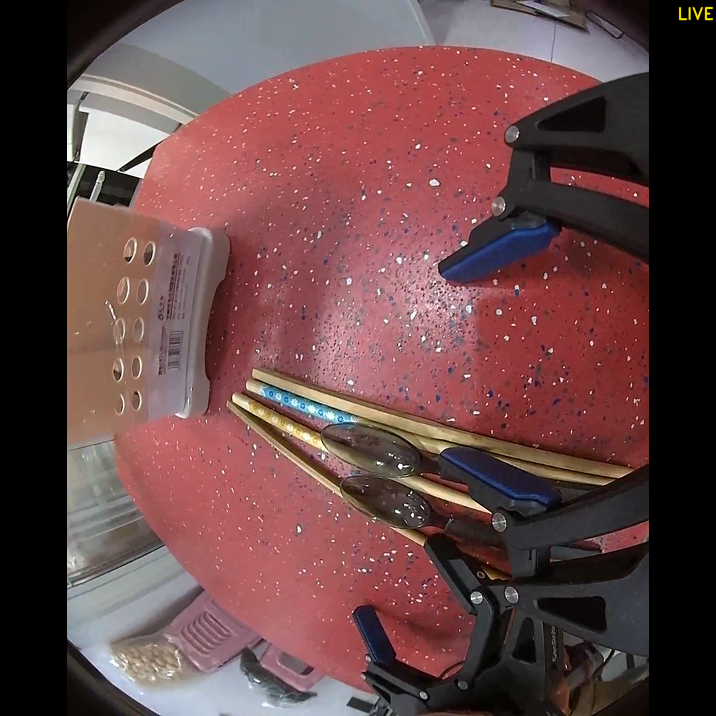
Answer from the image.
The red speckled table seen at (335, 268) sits 5.7 inches from the camera.
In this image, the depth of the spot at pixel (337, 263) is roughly 5.7 inches.
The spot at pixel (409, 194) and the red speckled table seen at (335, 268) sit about 2.3 inches from each other.
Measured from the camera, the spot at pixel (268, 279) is 6.4 inches away.
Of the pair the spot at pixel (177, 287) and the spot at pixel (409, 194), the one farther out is the spot at pixel (177, 287).
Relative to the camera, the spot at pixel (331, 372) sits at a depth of 5.9 inches.
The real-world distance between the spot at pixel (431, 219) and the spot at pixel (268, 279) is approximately 4.2 inches.
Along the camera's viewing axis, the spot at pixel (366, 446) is 5.3 inches out.
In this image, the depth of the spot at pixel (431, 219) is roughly 4.8 inches.
